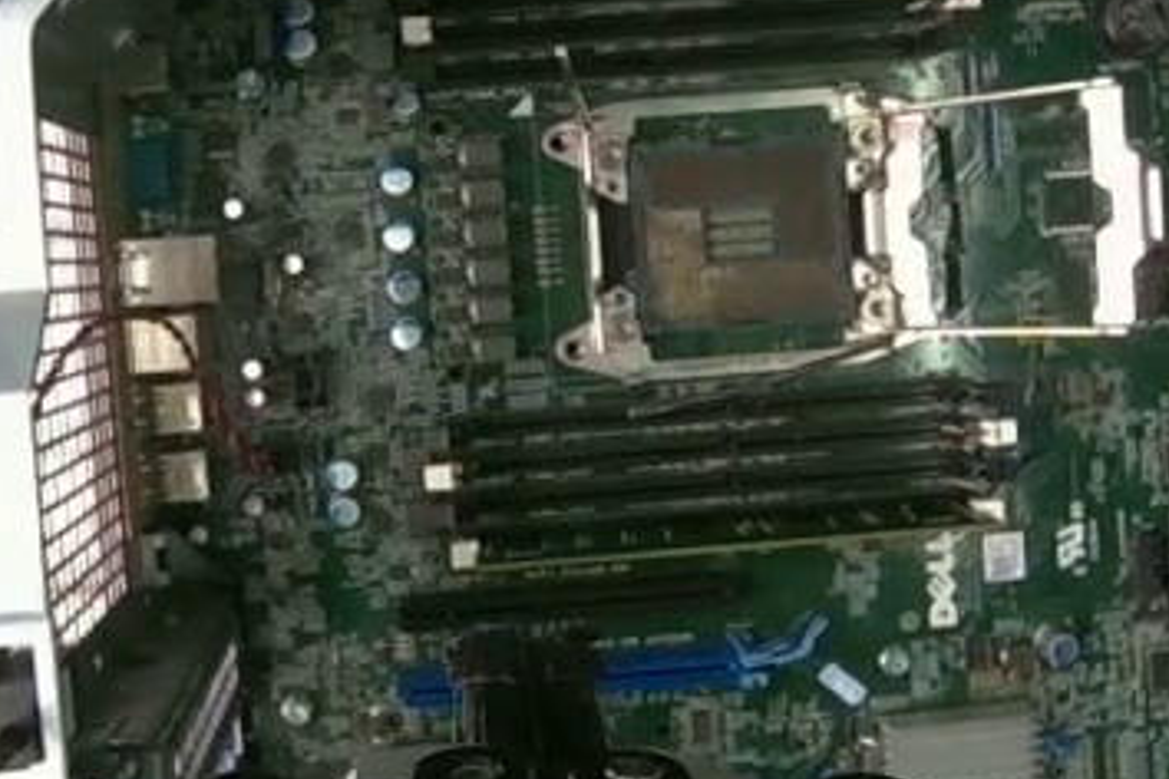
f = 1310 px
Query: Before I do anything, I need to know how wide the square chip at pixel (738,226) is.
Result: 0.058 meters
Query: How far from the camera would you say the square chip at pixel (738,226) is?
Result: 0.352 meters
